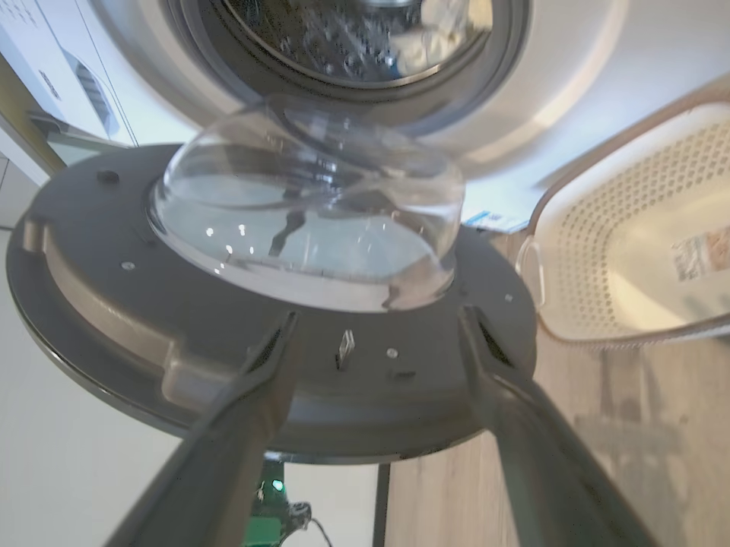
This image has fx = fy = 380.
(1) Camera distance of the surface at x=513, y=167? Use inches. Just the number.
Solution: 20.3
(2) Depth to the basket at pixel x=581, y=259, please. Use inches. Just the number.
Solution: 21.3
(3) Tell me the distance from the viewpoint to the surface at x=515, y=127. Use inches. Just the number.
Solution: 17.4
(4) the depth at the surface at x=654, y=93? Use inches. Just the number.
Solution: 13.3
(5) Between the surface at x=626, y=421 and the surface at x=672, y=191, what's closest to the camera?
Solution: surface at x=672, y=191
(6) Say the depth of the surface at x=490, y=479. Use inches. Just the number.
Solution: 31.0
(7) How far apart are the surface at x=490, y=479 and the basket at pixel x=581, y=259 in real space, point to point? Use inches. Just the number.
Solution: 20.7
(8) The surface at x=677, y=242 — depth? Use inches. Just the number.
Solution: 19.9
